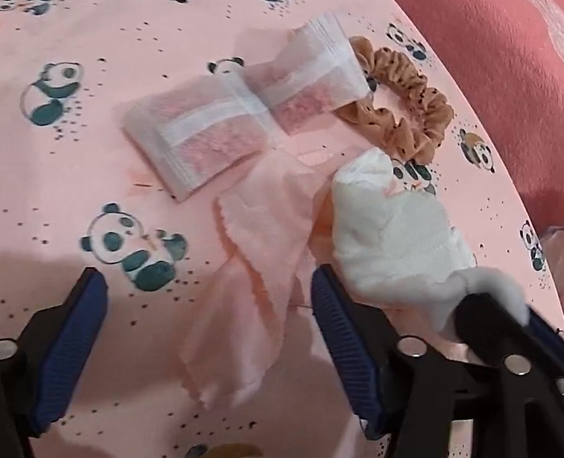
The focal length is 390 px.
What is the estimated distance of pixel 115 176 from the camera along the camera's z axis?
0.129 m

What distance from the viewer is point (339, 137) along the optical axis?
17.9cm

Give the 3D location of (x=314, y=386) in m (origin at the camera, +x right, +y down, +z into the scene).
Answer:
(0.014, 0.059, 0.137)

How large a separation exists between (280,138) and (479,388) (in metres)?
0.126

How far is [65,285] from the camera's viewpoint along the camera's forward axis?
11.1cm

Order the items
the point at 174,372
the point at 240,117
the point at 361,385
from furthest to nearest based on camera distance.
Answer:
the point at 240,117
the point at 174,372
the point at 361,385

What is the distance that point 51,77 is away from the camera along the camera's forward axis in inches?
5.02

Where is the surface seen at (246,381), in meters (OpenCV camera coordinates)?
(-0.010, 0.053, 0.126)

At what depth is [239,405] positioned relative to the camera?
12.4 cm

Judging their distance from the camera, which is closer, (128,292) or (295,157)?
(128,292)

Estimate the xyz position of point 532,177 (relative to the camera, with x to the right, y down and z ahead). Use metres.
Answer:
(0.275, -0.043, 0.351)

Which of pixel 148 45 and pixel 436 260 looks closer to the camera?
pixel 436 260

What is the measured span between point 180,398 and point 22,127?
0.115m

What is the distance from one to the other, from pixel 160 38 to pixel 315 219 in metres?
0.108

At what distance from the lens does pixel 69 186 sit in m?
0.121

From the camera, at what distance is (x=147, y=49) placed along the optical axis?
151 millimetres

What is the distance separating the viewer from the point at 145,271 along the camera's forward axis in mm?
123

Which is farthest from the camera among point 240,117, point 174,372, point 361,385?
point 240,117

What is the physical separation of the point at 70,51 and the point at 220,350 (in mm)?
136

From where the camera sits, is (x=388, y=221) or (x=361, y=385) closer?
(x=361, y=385)

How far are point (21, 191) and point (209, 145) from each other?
70mm

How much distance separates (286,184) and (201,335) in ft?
0.213

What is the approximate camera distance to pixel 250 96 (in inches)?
6.28
